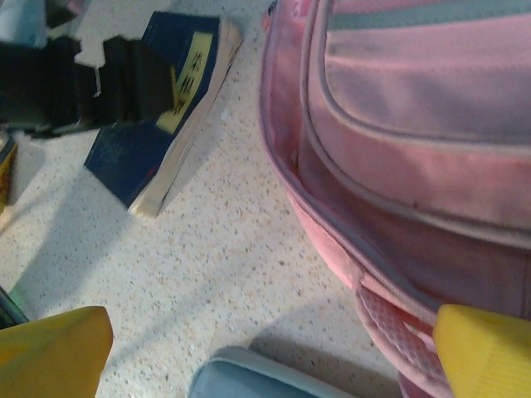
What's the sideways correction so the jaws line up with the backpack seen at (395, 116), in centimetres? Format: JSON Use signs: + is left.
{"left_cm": -5.1}
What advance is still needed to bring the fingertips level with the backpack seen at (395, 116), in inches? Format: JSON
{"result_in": 2.6}
